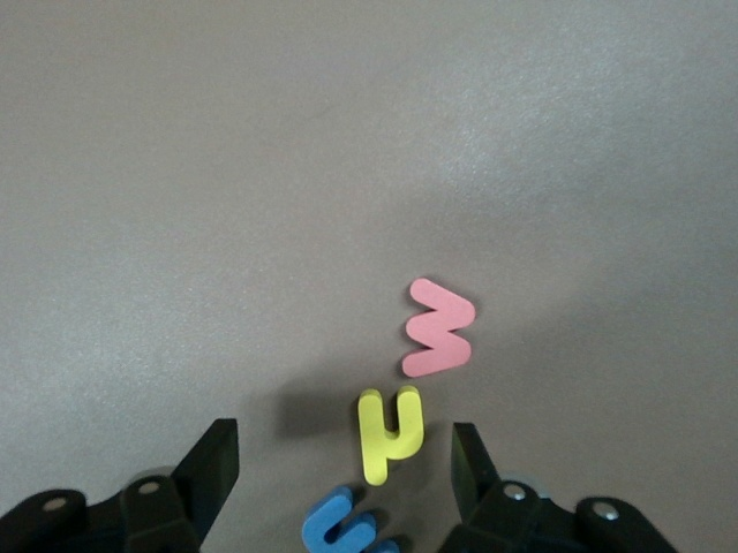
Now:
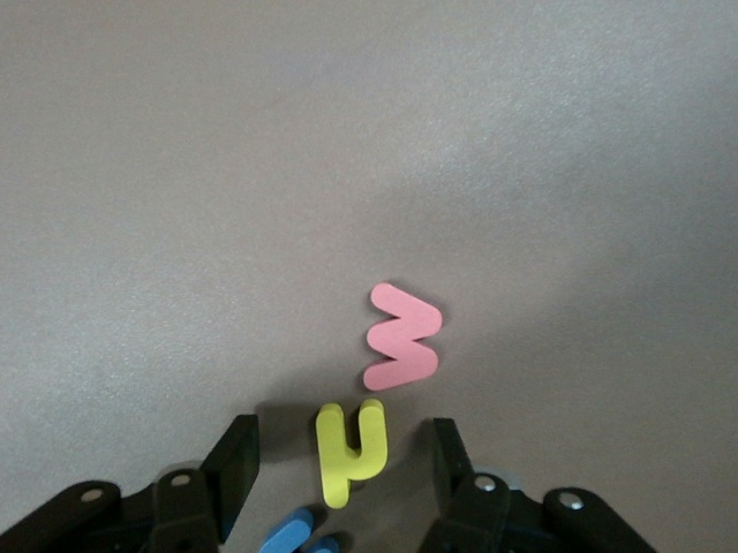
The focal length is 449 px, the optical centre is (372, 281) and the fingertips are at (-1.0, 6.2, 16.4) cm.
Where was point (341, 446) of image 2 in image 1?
[381, 429]
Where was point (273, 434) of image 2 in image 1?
[311, 419]
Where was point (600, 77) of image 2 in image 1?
[621, 92]
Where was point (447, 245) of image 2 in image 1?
[479, 245]
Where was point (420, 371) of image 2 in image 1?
[454, 360]
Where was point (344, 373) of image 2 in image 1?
[384, 361]
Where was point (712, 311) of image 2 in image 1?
[724, 308]
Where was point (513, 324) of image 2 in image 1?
[540, 317]
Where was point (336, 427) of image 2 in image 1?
[375, 411]
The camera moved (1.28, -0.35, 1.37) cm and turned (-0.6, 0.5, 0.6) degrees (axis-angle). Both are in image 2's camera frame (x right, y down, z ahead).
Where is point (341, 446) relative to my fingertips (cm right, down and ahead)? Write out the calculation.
Same point in image 1: (381, 429)
Lens distortion: small
Corrected for the turn = (381, 429) rotated by (0.6, -0.5, -0.6) degrees = (379, 424)
Disparity in x = 379 − 341 = 38 px
Pixels from centre = 379 − 372 = 7 px
Depth = (focal length × move right − pixels from centre × move ahead) ÷ disparity = (449 × 1.28 − 7 × 1.37) ÷ 38 = (574.72 − 9.59) ÷ 38 = 565.13 ÷ 38 = 14.9 cm
Right of the camera = (x − centre x) × depth ÷ focal length = (341 − 372) × 14.9 ÷ 449 = -1.0 cm
Down from the camera = (y − centre y) × depth ÷ focal length = (446 − 281) × 14.9 ÷ 449 = 5.5 cm
From the fingertips = (right, down, depth) − fingertips = (-1.0, 5.5, 14.9) − (-1.0, 6.2, 16.4) = (0.0, -0.7, -1.5) cm
Is that point where the fingertips would close? yes
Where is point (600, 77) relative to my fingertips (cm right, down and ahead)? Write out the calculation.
Same point in image 1: (621, 92)
Lens distortion: small
Corrected for the turn = (621, 92) rotated by (0.6, -0.5, -0.6) degrees = (615, 85)
Disparity in x = 615 − 600 = 15 px
Pixels from centre = 615 − 372 = 243 px
Depth = (focal length × move right − pixels from centre × move ahead) ÷ disparity = (449 × 1.28 − 243 × 1.37) ÷ 15 = (574.72 − 332.91) ÷ 15 = 241.81 ÷ 15 = 16.1 cm
Right of the camera ≈ 8.3 cm
Down from the camera ≈ -7.4 cm
From the fingertips = (right, down, depth) − fingertips = (8.3, -7.4, 16.1) − (-1.0, 6.2, 16.4) = (9.3, -13.6, -0.3) cm
Is that point where the fingertips would close? no
